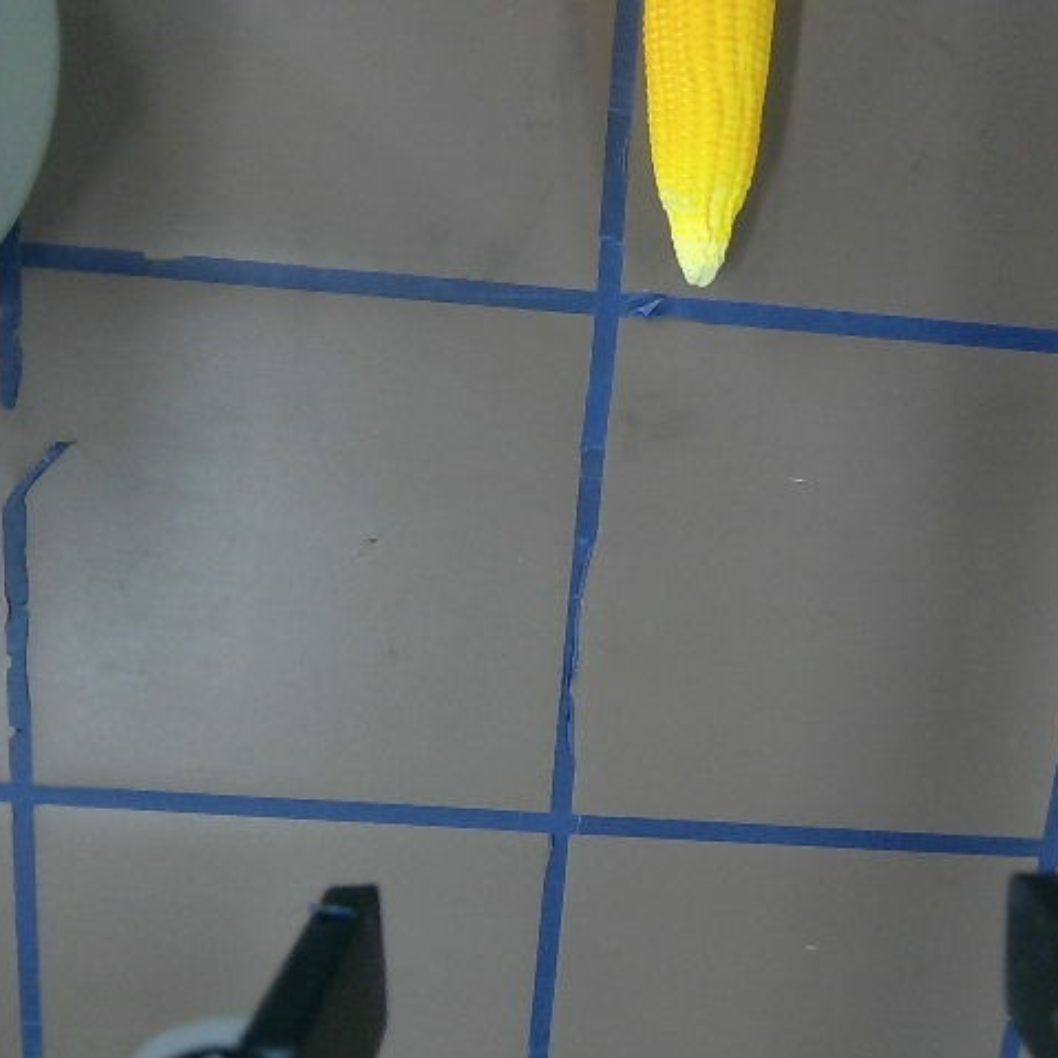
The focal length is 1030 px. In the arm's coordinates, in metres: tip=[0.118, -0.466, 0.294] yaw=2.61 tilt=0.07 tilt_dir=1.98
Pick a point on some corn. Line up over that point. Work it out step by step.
Corn: at (707, 45)
Going straight down, the gripper lands at: (606, 568)
Gap right in the image ≈ 0.039 m
Gap up in the image ≈ 0.200 m
Image right, in the arm's axes = (cos(yaw), sin(yaw)) = (cos(2.61), sin(2.61)) = (-0.862, 0.507)
Image up, in the arm's axes = (-sin(yaw), cos(yaw)) = (-0.507, -0.862)
Move = gap right · image right + gap up · image up = 0.039 · (-0.862, 0.507) + 0.200 · (-0.507, -0.862) = (-0.135, -0.153) m
New position = tip + move = (0.118, -0.466) + (-0.135, -0.153) = (-0.017, -0.619) m
Distance to move = √((-0.135)² + (-0.153)²) = 0.204 m
Already lined up (within 0.02 m)? 0.204 ≥ 0.02, so no
